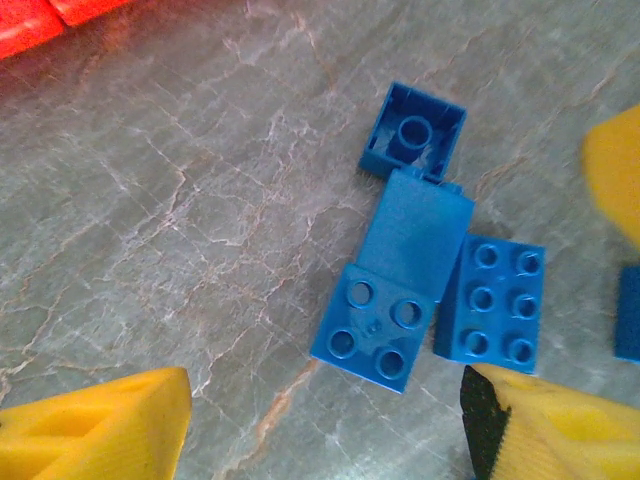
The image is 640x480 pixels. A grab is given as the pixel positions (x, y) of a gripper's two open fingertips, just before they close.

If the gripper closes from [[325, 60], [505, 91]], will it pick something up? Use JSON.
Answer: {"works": false, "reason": "misses"}

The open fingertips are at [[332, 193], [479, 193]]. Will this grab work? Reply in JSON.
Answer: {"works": true}

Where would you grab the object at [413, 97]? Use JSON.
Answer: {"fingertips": [[336, 217], [470, 255]]}

